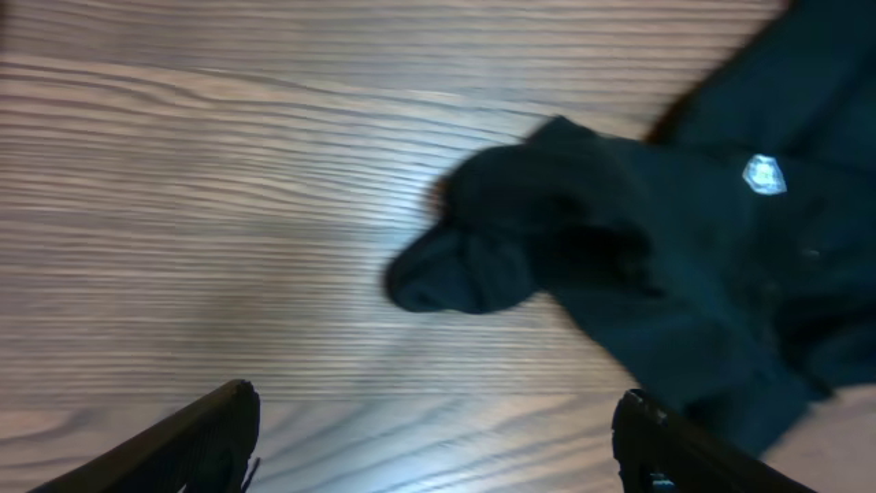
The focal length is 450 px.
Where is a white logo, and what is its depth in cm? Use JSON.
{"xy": [764, 178], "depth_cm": 25.3}
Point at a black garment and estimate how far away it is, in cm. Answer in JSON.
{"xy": [709, 275], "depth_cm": 24.6}
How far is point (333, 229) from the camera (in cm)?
22.7
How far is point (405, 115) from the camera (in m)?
0.23
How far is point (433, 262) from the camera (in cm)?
22.1
